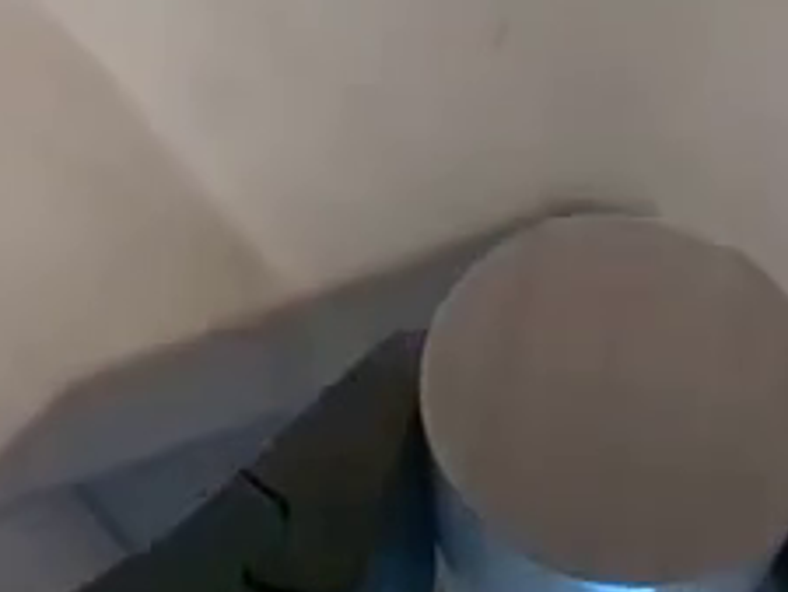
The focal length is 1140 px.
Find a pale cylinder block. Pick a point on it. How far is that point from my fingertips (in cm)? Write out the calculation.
Where the fingertips would meet: pixel (601, 376), depth: about 10.9 cm
Pale cylinder block: pixel (618, 464), depth: about 7.8 cm
Ahead = object depth - fingertip depth = 7.8 - 10.9 = -3.1 cm
Right of the fingertips: about -0.2 cm
Down from the fingertips: about 0.1 cm
Distance = sqrt(ahead^2 + right^2 + down^2) = sqrt((-3.1)^2 + (-0.2)^2 + 0.1^2) = 3.1 cm
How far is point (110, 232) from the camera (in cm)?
26.7
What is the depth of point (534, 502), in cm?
7.6
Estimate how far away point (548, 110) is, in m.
0.23
